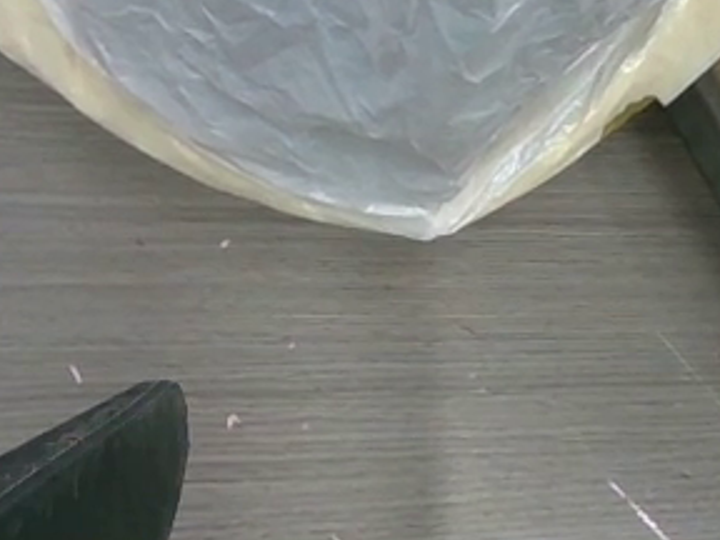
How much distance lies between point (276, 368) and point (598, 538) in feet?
0.439

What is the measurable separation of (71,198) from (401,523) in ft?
0.549

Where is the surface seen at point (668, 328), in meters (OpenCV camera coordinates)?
(0.121, 0.023, 0.373)

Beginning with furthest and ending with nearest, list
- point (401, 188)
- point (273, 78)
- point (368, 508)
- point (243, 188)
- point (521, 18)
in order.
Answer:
point (368, 508) > point (243, 188) > point (401, 188) > point (273, 78) > point (521, 18)

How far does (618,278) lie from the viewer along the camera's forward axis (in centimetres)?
37.6

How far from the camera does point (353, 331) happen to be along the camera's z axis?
1.199 ft

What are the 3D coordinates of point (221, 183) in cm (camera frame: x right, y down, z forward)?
(-3.9, -2.5, 29.2)

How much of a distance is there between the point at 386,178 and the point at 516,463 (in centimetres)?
15.0

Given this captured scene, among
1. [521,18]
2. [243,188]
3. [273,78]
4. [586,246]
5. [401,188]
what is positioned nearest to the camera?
[521,18]

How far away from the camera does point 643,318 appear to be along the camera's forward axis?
0.373 metres

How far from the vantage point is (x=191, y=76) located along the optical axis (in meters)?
0.251

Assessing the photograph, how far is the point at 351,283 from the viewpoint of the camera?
0.369 m

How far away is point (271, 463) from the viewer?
0.352m

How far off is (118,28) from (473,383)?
0.596 ft

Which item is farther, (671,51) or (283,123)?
(671,51)

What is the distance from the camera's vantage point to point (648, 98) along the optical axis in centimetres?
28.6

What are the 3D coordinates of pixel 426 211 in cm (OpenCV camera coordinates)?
(1.9, -1.6, 27.0)

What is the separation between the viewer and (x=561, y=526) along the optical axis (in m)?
0.352

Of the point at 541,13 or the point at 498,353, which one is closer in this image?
the point at 541,13

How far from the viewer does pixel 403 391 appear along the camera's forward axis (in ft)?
1.184

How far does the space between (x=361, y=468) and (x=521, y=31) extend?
0.658 feet

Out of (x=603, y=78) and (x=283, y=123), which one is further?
(x=603, y=78)

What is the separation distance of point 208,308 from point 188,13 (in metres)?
0.151
